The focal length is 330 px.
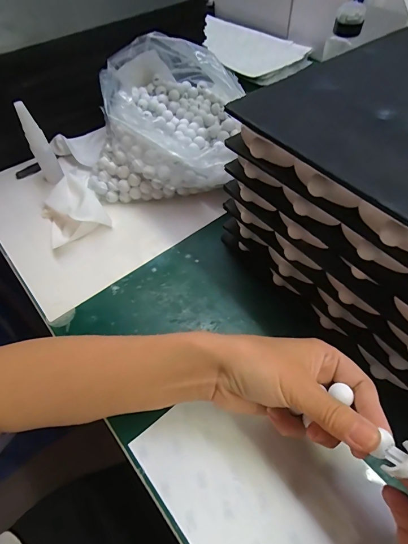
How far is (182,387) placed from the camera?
0.811 ft

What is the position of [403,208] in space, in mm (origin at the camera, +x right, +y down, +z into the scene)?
(116, -37, 194)

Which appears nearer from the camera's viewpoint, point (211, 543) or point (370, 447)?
point (370, 447)

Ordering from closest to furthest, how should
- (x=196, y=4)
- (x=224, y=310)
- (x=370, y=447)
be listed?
(x=370, y=447)
(x=224, y=310)
(x=196, y=4)

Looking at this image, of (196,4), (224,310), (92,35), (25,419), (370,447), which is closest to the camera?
(370,447)

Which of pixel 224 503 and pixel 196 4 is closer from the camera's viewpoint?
pixel 224 503

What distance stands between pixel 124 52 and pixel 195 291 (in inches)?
14.91

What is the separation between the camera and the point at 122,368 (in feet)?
0.815

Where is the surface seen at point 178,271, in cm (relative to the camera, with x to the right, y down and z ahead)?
(-2.9, -0.1, 37.9)

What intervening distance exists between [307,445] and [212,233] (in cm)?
25.0

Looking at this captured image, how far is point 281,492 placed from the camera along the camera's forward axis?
0.252 metres

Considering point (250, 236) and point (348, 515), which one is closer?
point (348, 515)

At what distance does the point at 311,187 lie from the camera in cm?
23.8

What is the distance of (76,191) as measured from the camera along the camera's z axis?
1.367 feet

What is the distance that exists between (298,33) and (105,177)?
0.596 metres

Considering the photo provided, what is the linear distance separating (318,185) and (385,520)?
241mm

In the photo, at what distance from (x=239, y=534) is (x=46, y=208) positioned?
39.7cm

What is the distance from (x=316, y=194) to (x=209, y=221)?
0.664 feet

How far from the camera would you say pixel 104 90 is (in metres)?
0.451

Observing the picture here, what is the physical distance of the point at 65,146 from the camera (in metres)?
0.488

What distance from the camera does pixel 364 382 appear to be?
0.751 feet

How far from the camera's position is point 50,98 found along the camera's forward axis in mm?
465

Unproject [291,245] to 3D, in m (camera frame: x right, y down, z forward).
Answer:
(0.079, -0.024, 0.303)
